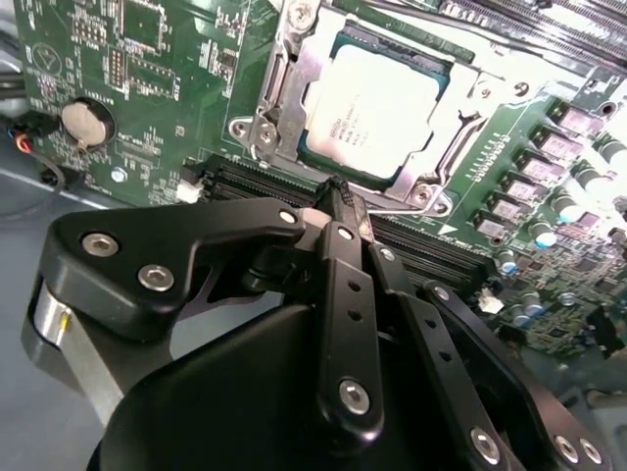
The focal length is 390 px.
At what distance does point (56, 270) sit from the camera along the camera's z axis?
0.069m

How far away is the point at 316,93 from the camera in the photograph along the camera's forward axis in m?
0.145

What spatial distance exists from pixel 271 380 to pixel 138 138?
0.147 metres

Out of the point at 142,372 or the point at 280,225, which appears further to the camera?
the point at 280,225

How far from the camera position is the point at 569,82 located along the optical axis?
0.445 ft

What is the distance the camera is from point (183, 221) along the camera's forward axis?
90 mm

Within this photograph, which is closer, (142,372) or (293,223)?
(142,372)

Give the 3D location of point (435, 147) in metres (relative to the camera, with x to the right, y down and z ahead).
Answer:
(0.048, -0.033, 0.151)

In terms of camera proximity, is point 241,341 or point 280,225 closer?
point 241,341

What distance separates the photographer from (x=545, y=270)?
0.186 metres

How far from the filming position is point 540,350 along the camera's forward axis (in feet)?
0.721

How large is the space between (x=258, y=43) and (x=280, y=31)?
0.012 metres

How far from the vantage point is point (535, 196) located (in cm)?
16.3

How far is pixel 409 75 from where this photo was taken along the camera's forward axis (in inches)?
5.31

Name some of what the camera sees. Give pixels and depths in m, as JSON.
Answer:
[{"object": "green motherboard", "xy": [147, 87], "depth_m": 0.162}, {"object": "cpu", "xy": [376, 103], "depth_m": 0.143}]

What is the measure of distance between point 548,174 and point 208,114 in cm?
14.0

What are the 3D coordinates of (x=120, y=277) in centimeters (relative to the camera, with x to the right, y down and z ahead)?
(-3.5, 0.8, 7.0)
